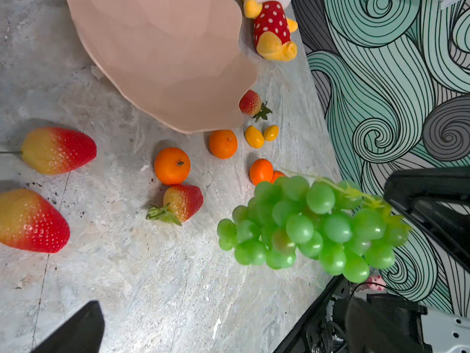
Input: Side offset from my fingertips to the salmon-pink fruit bowl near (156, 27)?
a: left by 89 mm b: right by 89 mm
Output: a
Input: Determine the left-right offset of the strawberry near (182, 197) from the fingertips.
a: left by 46 mm b: right by 46 mm
Output: a
Input: The salmon-pink fruit bowl: still ahead of the fingertips after they advance 600 mm in the direction they face?
a: Yes b: No
Output: b
